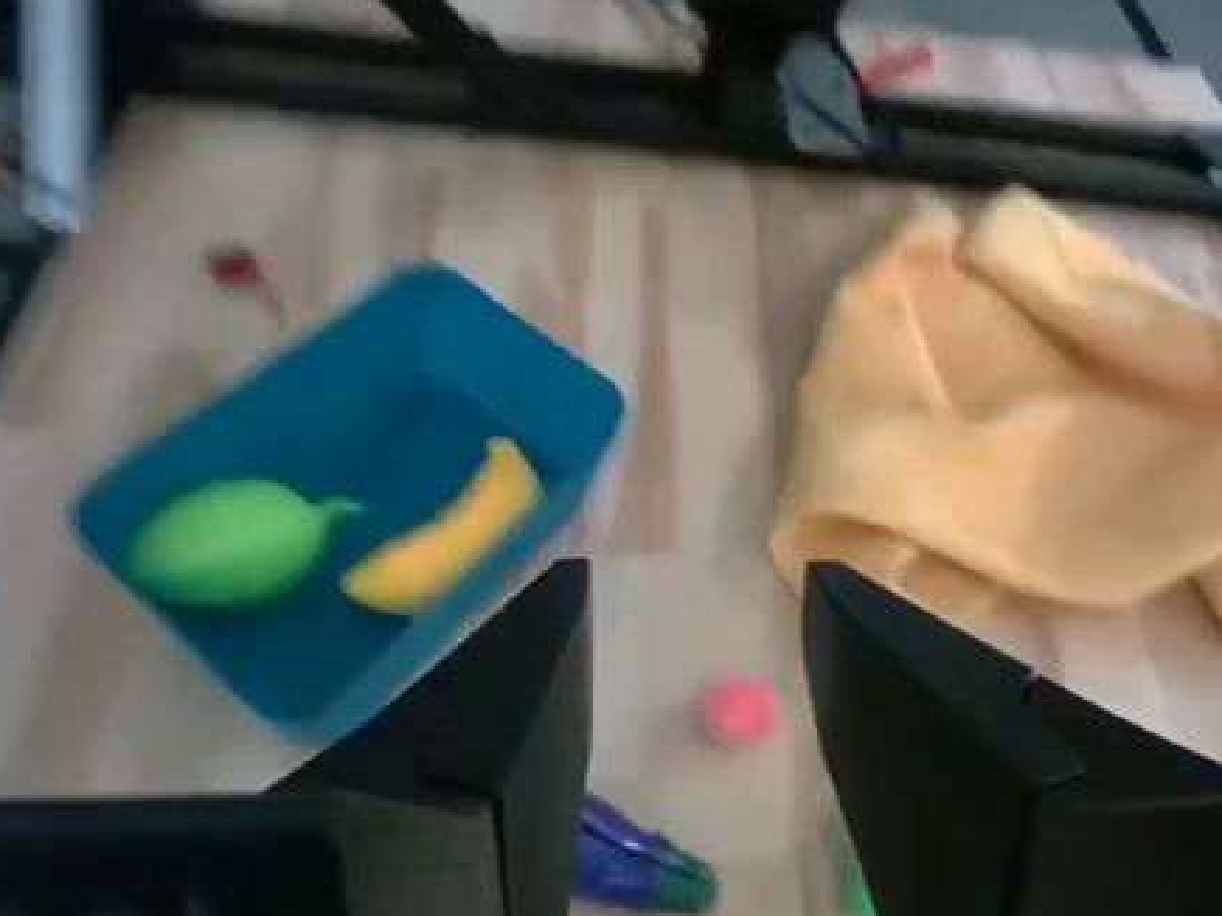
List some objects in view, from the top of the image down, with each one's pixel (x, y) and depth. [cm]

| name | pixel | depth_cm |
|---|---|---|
| small red object | [886, 68] | 58.4 |
| small red object | [228, 265] | 46.5 |
| blue plastic bin | [391, 406] | 43.7 |
| green object | [214, 546] | 33.7 |
| yellow toy banana | [405, 574] | 36.4 |
| small red object | [734, 712] | 36.0 |
| purple toy eggplant | [622, 864] | 31.6 |
| green object | [695, 889] | 31.6 |

